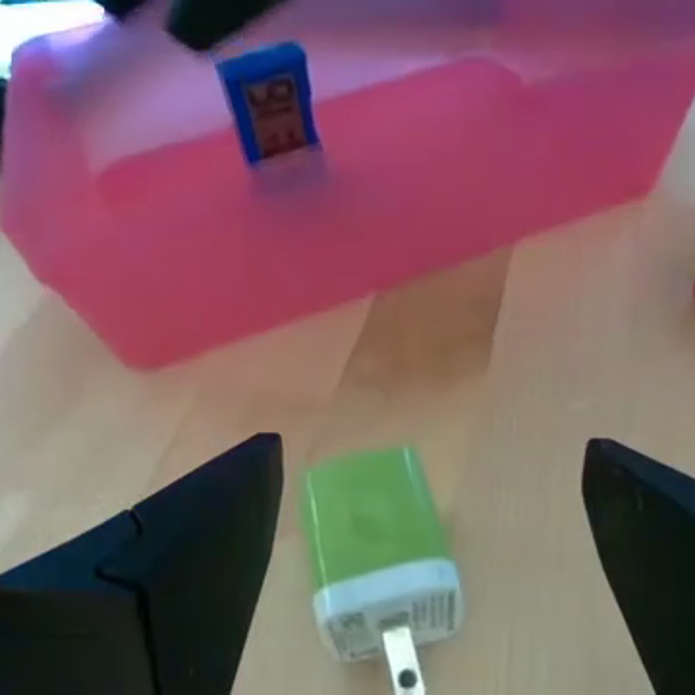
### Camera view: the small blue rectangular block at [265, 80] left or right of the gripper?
left

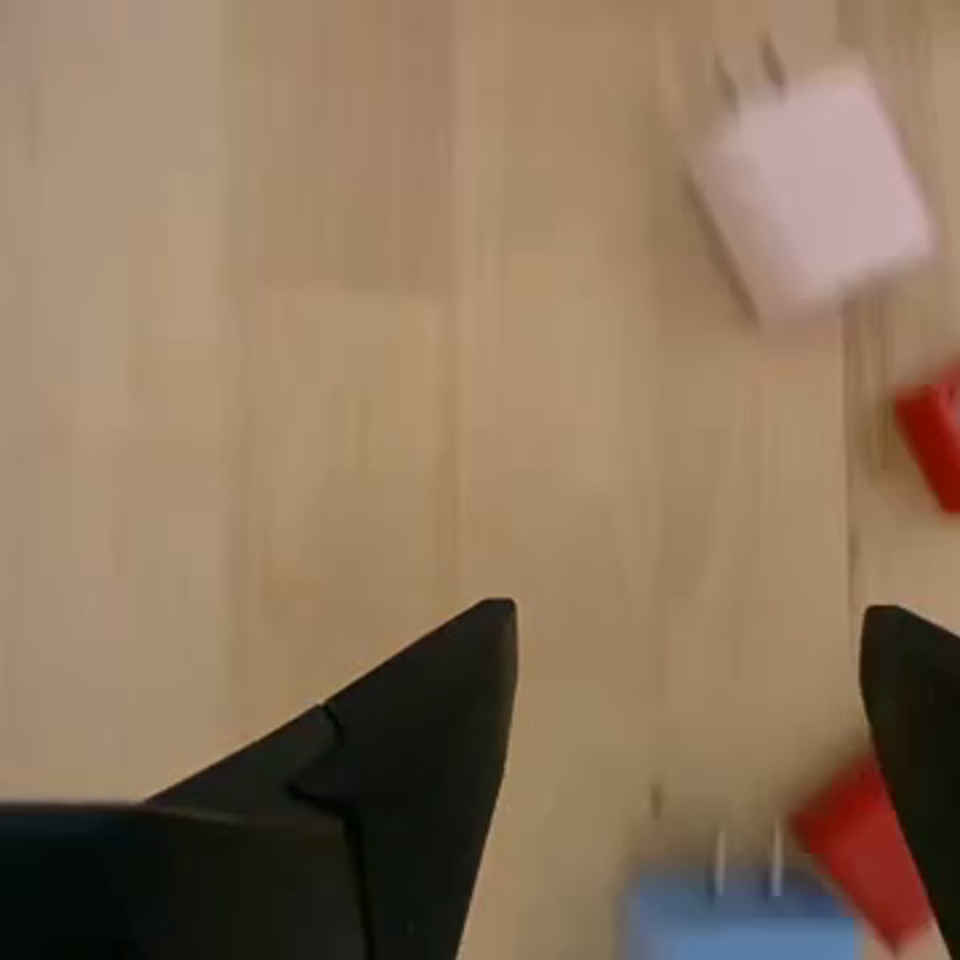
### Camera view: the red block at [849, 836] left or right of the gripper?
right

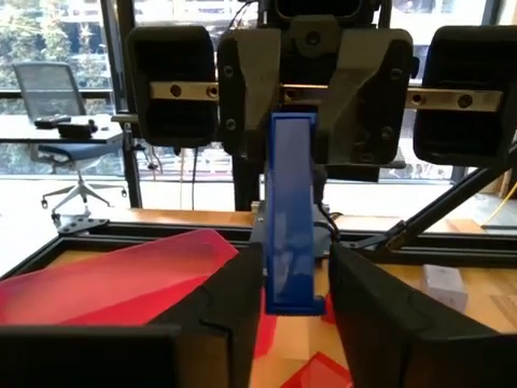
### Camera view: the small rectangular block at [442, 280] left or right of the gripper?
right

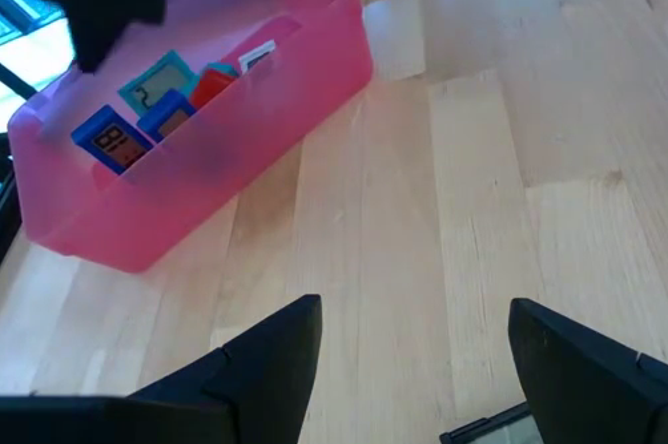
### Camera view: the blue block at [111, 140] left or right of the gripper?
left

